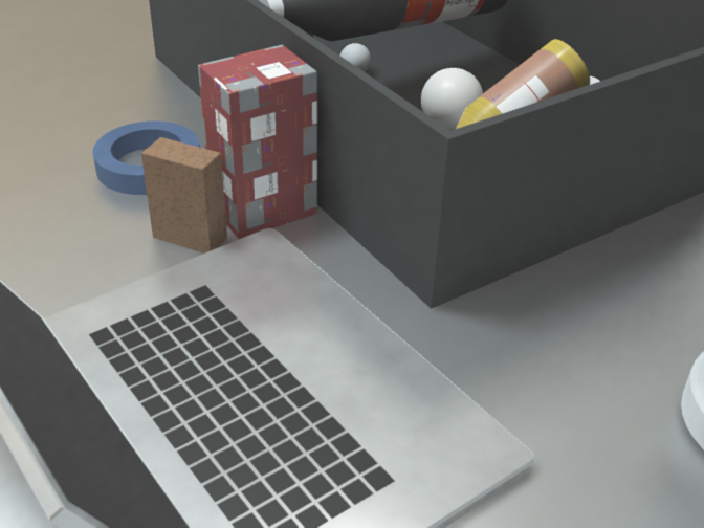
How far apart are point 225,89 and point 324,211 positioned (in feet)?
0.601

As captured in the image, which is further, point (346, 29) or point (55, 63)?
point (55, 63)

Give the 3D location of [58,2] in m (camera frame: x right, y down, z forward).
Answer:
(-0.439, -0.391, 1.322)

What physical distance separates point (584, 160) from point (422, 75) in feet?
1.283

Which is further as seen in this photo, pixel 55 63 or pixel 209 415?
pixel 55 63

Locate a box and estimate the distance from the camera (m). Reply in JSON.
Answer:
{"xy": [185, 195], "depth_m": 0.810}

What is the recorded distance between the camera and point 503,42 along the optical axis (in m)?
1.185

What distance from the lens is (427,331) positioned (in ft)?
2.513

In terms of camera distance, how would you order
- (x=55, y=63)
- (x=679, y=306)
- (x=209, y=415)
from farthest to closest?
(x=55, y=63) > (x=679, y=306) > (x=209, y=415)

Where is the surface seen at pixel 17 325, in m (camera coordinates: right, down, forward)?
(-0.230, 0.042, 0.608)

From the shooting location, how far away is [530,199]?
0.785m

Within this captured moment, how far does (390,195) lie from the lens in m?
0.785

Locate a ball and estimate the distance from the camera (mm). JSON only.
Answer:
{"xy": [357, 56], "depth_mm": 1111}

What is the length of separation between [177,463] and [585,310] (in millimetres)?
378

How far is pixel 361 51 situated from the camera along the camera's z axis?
1.114 metres

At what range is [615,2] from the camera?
1.009 meters

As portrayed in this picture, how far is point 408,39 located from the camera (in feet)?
4.033

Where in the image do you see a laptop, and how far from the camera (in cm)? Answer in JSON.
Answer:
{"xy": [210, 393], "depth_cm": 68.4}

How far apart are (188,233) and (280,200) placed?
9.5 cm

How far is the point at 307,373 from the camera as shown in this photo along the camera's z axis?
0.706 metres
